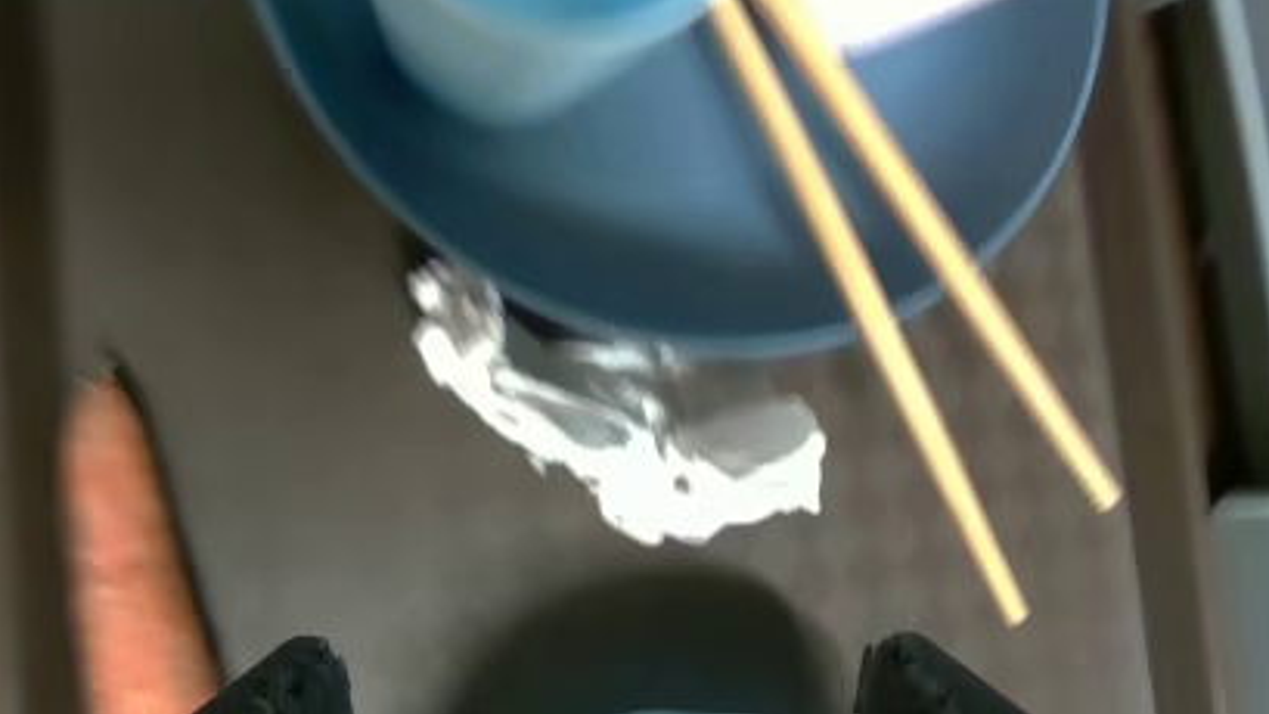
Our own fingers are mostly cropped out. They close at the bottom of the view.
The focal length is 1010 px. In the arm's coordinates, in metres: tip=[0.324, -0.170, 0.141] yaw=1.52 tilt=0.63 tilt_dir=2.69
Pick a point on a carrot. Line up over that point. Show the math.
Carrot: at (131, 560)
Where the gripper would land: (417, 543)
Offset right in the picture: about -0.059 m
Offset up in the picture: about -0.001 m
Picture right, in the arm's axes = (cos(yaw), sin(yaw)) = (cos(1.52), sin(1.52)) = (0.051, 0.999)
Picture up, in the arm's axes = (-sin(yaw), cos(yaw)) = (-0.999, 0.051)
Move = offset right * picture right + offset up * picture up = -0.059 * (0.051, 0.999) + (-0.001) * (-0.999, 0.051) = (-0.002, -0.059) m
Goal = tip + move = (0.324, -0.170) + (-0.002, -0.059) = (0.322, -0.229) m
Distance to move = sqrt((-0.002)^2 + (-0.059)^2) = 0.059 m
Lined up to begin with (within 0.02 m)? 0.059 >= 0.02, so no
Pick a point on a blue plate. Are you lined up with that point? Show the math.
Blue plate: at (591, 237)
Where the gripper would land: (417, 543)
Offset right in the picture: about 0.038 m
Offset up in the picture: about 0.073 m
Picture right, in the arm's axes = (cos(yaw), sin(yaw)) = (cos(1.52), sin(1.52)) = (0.051, 0.999)
Picture up, in the arm's axes = (-sin(yaw), cos(yaw)) = (-0.999, 0.051)
Move = offset right * picture right + offset up * picture up = 0.038 * (0.051, 0.999) + 0.073 * (-0.999, 0.051) = (-0.071, 0.042) m
Goal = tip + move = (0.324, -0.170) + (-0.071, 0.042) = (0.253, -0.128) m
Distance to move = sqrt((-0.071)^2 + 0.042^2) = 0.082 m
Lined up (within 0.02 m)? 0.082 >= 0.02, so no
